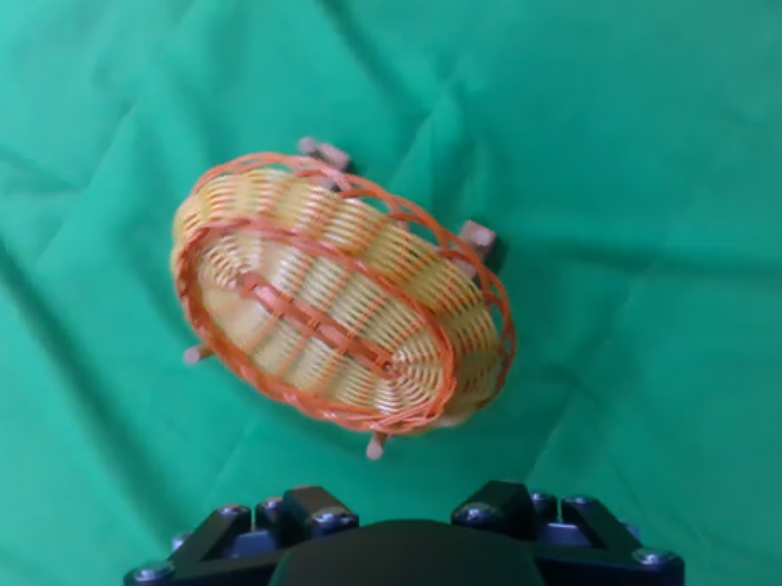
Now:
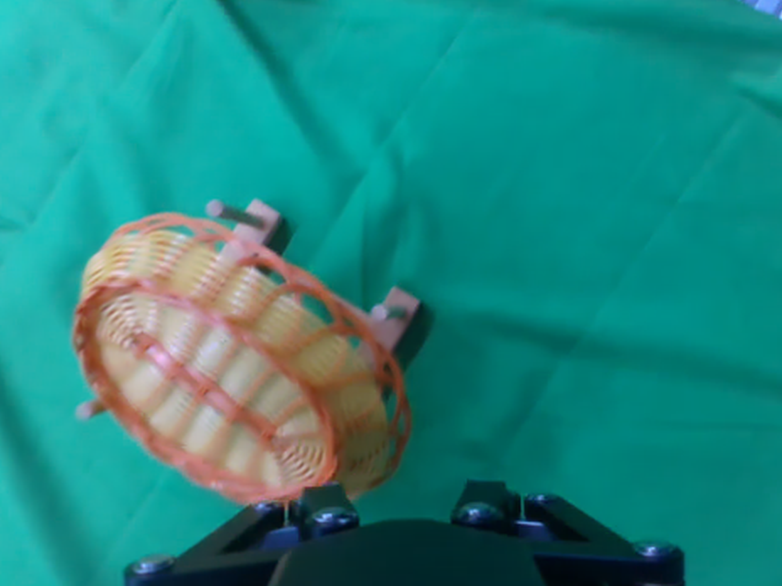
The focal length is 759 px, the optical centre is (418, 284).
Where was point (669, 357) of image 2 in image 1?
[742, 270]
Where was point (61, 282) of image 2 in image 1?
[126, 240]
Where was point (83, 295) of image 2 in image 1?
[184, 239]
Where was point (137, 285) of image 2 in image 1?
[245, 222]
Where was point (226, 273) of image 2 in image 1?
[332, 205]
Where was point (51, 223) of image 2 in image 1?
[111, 181]
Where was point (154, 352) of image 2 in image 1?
[261, 291]
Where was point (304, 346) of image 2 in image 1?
[415, 271]
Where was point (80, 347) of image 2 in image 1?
[183, 293]
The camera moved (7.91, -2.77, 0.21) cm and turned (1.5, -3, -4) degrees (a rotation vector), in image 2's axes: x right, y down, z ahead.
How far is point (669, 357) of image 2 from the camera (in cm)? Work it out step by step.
In image 1: (742, 270)
Lens distortion: small
With the camera's turn undone = (742, 270) rotated by (-1.5, 3, 4) degrees = (790, 314)
Shift in x = 790 - 669 = 121 px
Pixels from centre = 790 - 418 = 372 px
Depth = (focal length × move right - pixels from centre × move ahead) / shift = (759 × 7.91 - 372 × 0.21) / 121 = (6003.69 - 78.12) / 121 = 5925.57 / 121 = 49.0 cm
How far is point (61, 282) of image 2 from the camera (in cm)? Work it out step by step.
In image 1: (126, 240)
Lens distortion: small
With the camera's turn undone = (126, 240) rotated by (-1.5, 3, 4) degrees = (174, 242)
Shift in x = 174 - 61 = 113 px
Pixels from centre = 174 - 418 = -244 px
Depth = (focal length × move right - pixels from centre × move ahead) / shift = (759 × 7.91 - (-244) × 0.21) / 113 = (6003.69 - (-51.24)) / 113 = 6054.93 / 113 = 53.6 cm
